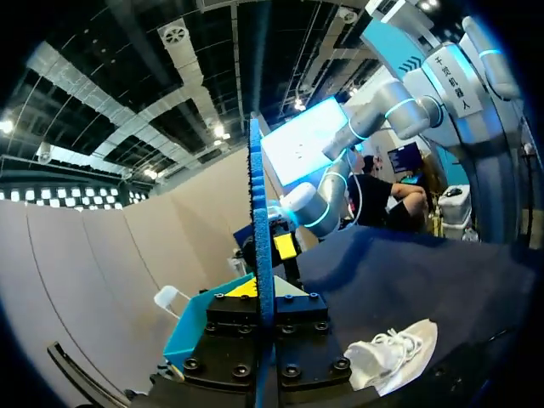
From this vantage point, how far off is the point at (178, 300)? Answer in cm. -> It's 211.0 cm away.
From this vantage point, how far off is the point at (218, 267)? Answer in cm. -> It's 251.2 cm away.
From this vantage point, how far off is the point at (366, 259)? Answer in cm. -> It's 62.0 cm away.
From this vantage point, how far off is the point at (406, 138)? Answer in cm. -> It's 37.3 cm away.
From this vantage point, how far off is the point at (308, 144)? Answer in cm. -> It's 184.6 cm away.
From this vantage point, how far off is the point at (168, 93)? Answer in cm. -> It's 350.6 cm away.
